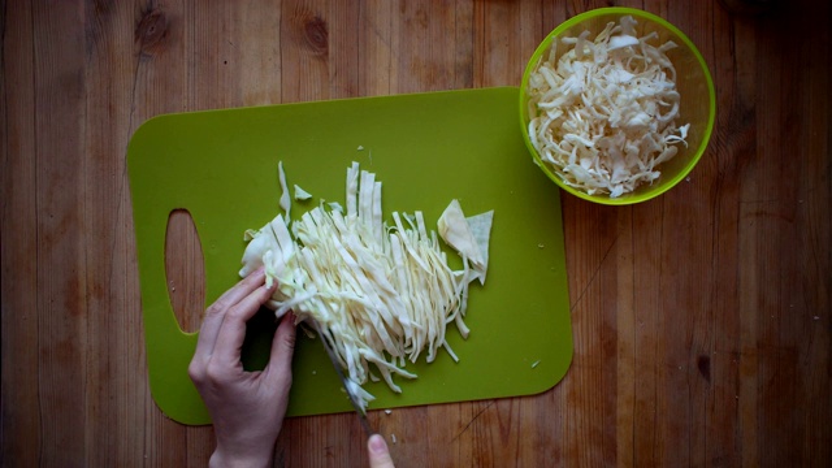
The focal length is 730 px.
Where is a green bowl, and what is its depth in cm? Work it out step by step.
Location: (687, 89)
Endpoints: (572, 18), (697, 161)
Size in pixels = sqrt((697 - 572)^2 + (161 - 18)^2) = 190 px
Real size ≈ 15.8 cm
Depth = focal length * real size / size in pixels = 730 * 15.8 / 190 = 60.7 cm
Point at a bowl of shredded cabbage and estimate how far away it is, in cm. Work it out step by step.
Location: (616, 104)
Endpoints: (575, 16), (655, 195)
Size in pixels = sqrt((655 - 575)^2 + (195 - 16)^2) = 196 px
Real size ≈ 16.1 cm
Depth = focal length * real size / size in pixels = 730 * 16.1 / 196 = 60.0 cm
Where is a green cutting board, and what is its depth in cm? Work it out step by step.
Location: (412, 181)
Endpoints: (135, 200), (560, 259)
Size in pixels = sqrt((560 - 135)^2 + (259 - 200)^2) = 429 px
Real size ≈ 37.2 cm
Depth = focal length * real size / size in pixels = 730 * 37.2 / 429 = 63.3 cm
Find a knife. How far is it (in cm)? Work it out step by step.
Location: (345, 382)
Endpoints: (316, 323), (371, 434)
Size in pixels = sqrt((371 - 316)^2 + (434 - 323)^2) = 124 px
Real size ≈ 10.5 cm
Depth = focal length * real size / size in pixels = 730 * 10.5 / 124 = 61.8 cm
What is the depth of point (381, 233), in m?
0.63
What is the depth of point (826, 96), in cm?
64.4
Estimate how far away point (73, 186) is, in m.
0.64
